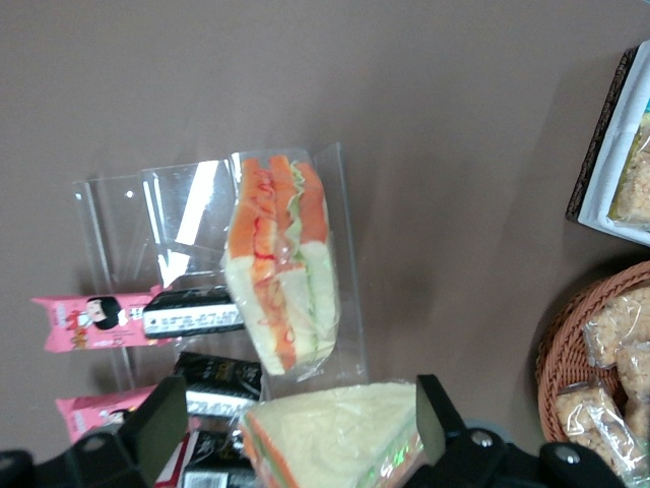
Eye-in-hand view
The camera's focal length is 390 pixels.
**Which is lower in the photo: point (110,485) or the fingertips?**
Point (110,485) is lower in the photo.

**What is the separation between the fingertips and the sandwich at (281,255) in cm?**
It measures 6.9 centimeters.

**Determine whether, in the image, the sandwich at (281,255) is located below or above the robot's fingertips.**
The sandwich at (281,255) appears above the robot's fingertips in the image.

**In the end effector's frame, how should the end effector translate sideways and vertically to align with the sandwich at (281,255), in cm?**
You'd move 1.5 centimeters to the left and 4.1 centimeters up.

